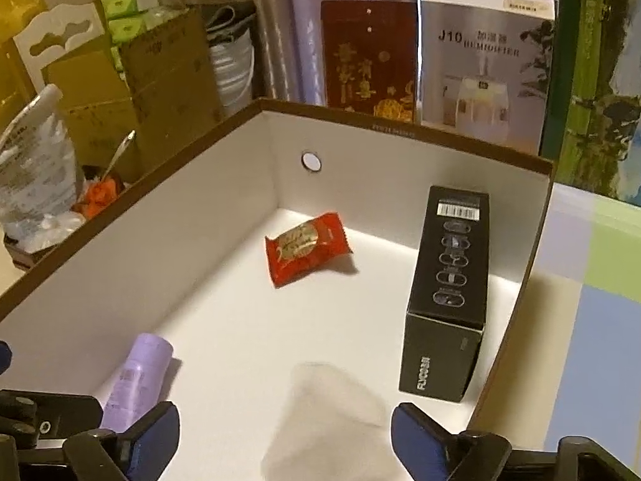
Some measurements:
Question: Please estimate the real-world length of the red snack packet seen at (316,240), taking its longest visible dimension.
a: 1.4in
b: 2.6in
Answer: b: 2.6in

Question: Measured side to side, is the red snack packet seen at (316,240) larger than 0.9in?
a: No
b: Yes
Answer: b: Yes

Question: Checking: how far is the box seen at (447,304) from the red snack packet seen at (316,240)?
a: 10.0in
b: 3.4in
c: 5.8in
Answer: c: 5.8in

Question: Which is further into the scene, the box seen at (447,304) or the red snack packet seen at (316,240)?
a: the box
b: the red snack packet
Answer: b: the red snack packet

